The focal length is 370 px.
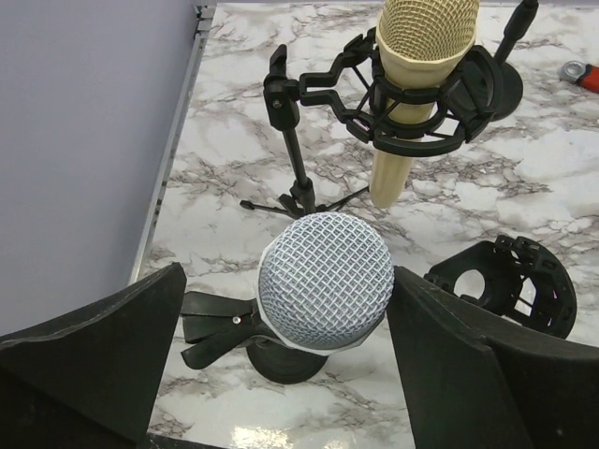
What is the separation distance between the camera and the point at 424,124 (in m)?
0.228

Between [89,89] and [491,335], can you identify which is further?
[89,89]

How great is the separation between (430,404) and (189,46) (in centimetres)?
74.0

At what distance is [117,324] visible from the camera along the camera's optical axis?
0.310 feet

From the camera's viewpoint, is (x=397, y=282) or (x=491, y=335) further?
(x=397, y=282)

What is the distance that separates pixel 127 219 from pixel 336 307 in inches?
20.33

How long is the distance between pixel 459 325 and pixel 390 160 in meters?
0.218

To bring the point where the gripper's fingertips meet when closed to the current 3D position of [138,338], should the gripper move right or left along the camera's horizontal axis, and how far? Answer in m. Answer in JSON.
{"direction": "left", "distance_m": 0.042}

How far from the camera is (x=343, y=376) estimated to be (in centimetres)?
45.0

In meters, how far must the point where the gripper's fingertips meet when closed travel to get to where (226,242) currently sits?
0.384

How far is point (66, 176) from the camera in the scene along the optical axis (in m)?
0.426

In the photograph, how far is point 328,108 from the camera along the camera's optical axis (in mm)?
572

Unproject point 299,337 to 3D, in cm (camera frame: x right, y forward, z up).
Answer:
(-0.1, 11.3, -3.3)

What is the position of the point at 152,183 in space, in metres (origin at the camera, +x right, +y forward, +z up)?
(-0.243, 0.593, 0.073)

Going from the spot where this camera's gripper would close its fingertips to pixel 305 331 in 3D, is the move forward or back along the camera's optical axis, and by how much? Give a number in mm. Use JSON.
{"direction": "back", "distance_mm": 40}

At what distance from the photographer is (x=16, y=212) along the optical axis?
366 millimetres

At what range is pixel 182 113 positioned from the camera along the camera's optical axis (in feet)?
2.000

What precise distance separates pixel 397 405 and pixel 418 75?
383 mm

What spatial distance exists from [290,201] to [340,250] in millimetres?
255

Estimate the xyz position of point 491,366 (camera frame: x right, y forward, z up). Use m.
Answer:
(0.036, 0.068, -0.026)

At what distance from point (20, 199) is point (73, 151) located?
9.0 centimetres

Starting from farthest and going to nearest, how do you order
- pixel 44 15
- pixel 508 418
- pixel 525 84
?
pixel 525 84
pixel 44 15
pixel 508 418

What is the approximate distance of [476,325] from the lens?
8.5cm

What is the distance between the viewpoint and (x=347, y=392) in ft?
1.457

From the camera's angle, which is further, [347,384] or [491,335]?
[347,384]

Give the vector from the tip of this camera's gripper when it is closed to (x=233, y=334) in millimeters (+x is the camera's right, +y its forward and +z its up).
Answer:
(-29, 42, -36)

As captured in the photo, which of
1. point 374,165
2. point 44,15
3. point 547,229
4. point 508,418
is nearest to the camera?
point 508,418
